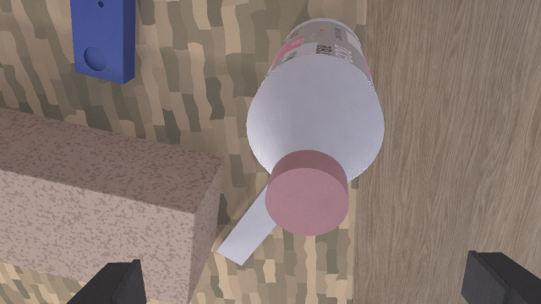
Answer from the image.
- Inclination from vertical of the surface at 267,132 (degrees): 28
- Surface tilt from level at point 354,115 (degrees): 62
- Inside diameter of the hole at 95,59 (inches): 0.8
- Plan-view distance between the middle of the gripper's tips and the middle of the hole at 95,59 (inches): 7.5
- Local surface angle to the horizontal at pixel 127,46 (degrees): 88
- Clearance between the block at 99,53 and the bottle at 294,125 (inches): 5.0
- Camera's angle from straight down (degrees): 30
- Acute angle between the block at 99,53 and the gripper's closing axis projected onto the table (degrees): 77
